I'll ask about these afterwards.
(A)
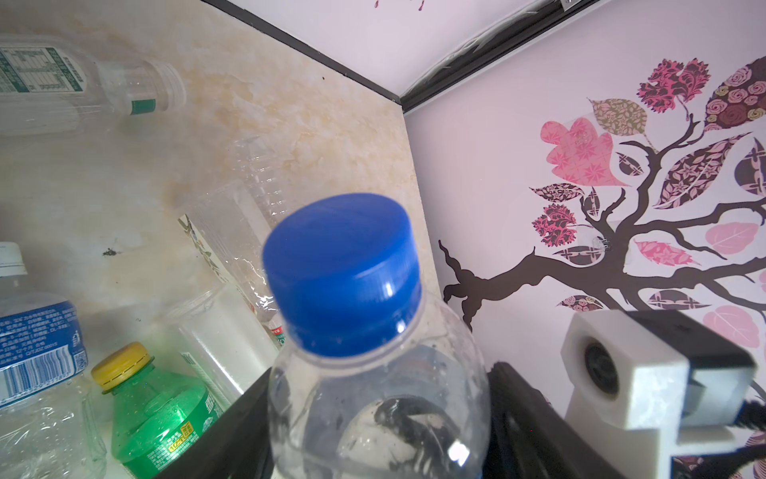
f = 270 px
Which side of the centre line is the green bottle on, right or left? left
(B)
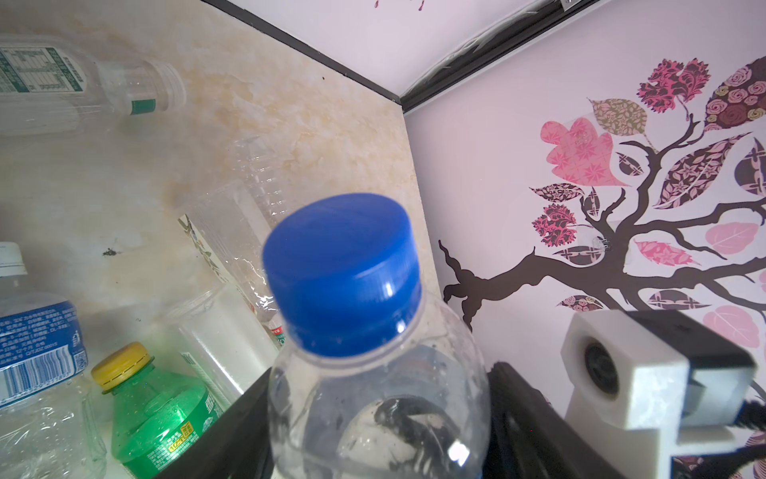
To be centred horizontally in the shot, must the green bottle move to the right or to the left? right
